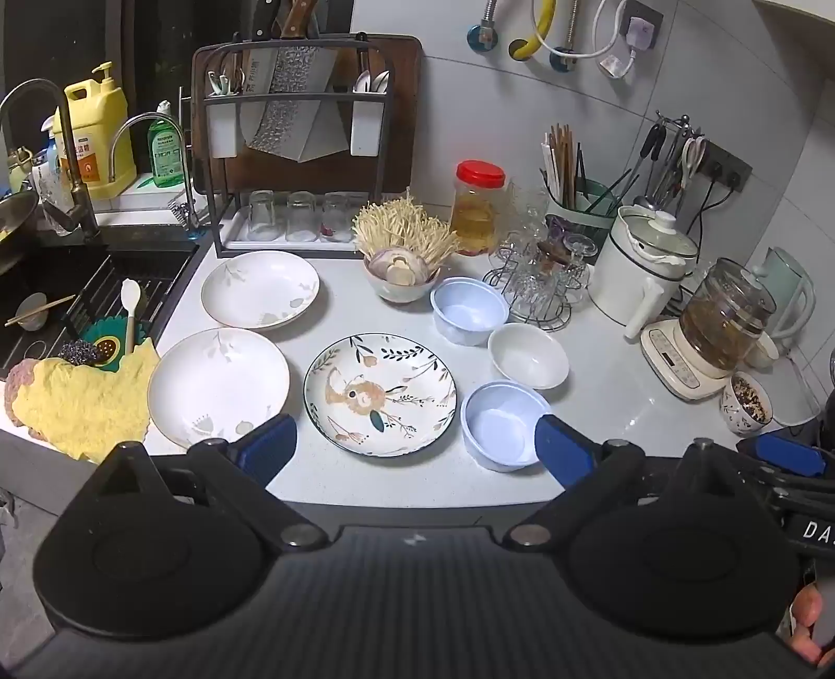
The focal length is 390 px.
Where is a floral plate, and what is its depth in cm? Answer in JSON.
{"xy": [378, 395], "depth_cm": 48.0}
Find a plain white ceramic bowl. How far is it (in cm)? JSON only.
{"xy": [526, 354], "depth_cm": 57.0}
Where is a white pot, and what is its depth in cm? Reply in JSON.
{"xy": [636, 277], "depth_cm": 60.4}
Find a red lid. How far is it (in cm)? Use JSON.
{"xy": [485, 175], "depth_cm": 66.4}
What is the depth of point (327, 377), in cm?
48.1
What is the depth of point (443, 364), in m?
0.502
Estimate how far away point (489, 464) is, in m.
0.419
